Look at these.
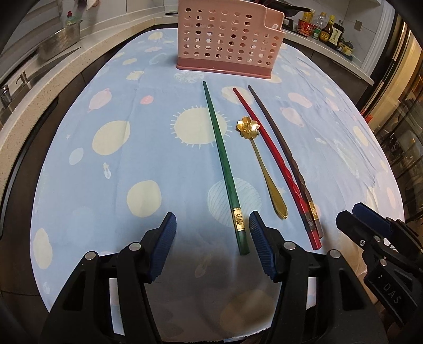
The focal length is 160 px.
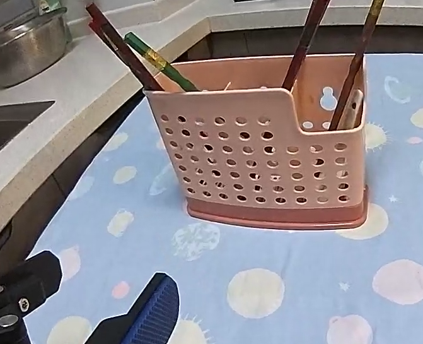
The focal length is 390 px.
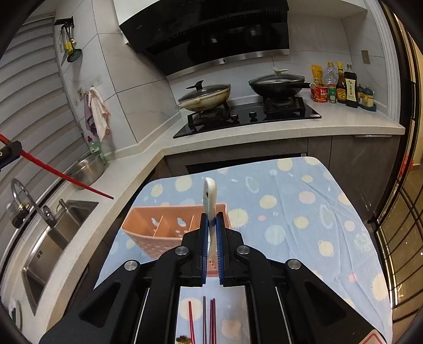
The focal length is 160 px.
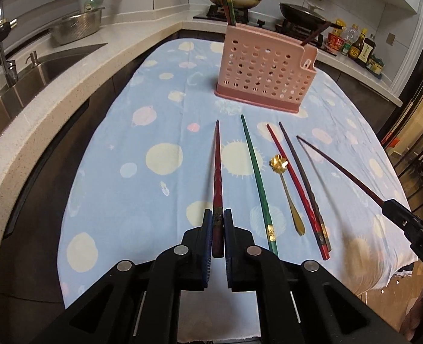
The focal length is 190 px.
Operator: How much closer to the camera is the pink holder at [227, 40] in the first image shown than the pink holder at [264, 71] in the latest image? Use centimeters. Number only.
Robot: 9
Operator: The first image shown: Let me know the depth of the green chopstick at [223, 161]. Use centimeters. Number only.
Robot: 16
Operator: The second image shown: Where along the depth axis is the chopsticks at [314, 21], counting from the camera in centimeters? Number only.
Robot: 23
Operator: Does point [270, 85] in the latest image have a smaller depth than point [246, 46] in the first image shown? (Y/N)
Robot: N
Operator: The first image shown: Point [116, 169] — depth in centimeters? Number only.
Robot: 14
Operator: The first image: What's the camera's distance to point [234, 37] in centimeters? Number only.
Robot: 20
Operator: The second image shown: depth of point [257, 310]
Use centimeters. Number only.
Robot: 30
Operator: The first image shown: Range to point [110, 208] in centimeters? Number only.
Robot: 12
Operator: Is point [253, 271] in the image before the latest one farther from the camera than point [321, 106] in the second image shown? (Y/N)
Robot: N
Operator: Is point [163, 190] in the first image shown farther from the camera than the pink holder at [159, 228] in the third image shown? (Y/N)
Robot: N
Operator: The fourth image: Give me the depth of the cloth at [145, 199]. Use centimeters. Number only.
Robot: 21
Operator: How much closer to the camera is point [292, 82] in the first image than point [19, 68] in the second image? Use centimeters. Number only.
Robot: 57
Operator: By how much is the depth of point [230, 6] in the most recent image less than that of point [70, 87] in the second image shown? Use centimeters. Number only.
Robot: 50
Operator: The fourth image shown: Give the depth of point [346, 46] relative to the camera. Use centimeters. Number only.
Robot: 78
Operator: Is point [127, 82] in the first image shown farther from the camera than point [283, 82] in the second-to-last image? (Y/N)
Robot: N
